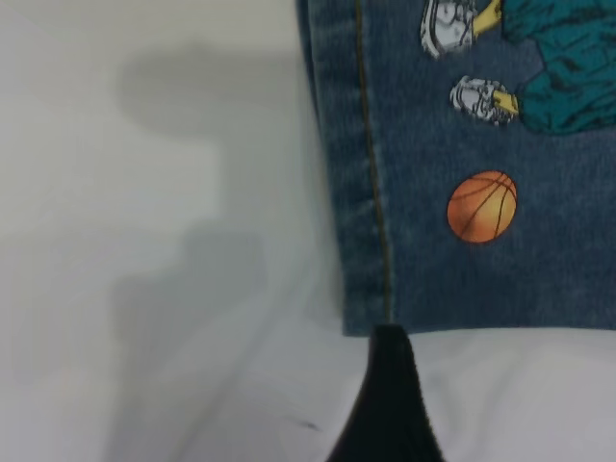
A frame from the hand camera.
[request] Measure how far the surface at <346, 343> and the surface at <423, 161> are from each other. Tell me briefly.
[reply] It comes to 7.7 cm.
[request] camera to the surface at <400, 231> distance pls
Tell me briefly.
[reply] 20.5 cm, roughly.
[request] Tell me if the surface at <89, 445> is beyond 9 cm from the camera. (Y/N)
[reply] Y
[request] Give me the range from the camera to the surface at <423, 161>. Tell me briefly.
[reply] Estimated at 20.6 cm.
[request] Please tell me the depth of the surface at <403, 188> as seen from the camera. Tell me briefly.
[reply] 20.4 cm.
[request] need distance the surface at <218, 63> to the surface at <400, 231>
Tell me briefly.
[reply] My estimate is 8.6 cm.
[request] how far away is the surface at <89, 445> from the surface at <403, 188>
Tell me briefly.
[reply] It's about 15.0 cm.
